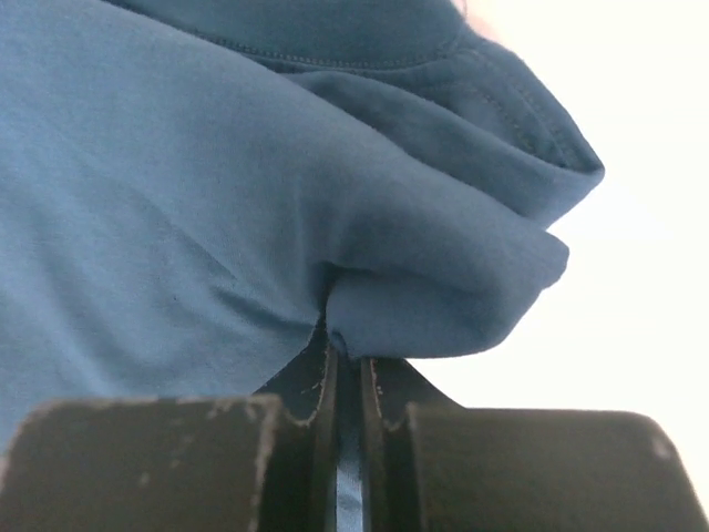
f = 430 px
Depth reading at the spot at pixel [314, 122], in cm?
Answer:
11.7
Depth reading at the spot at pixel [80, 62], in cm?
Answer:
12.7
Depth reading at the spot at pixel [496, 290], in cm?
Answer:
10.4
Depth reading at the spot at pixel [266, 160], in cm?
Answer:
12.1
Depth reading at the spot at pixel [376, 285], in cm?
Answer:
11.1
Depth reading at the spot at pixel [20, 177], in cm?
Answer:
15.1
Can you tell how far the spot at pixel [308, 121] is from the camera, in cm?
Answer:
11.7
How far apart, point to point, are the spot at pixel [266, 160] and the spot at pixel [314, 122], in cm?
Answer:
1.7
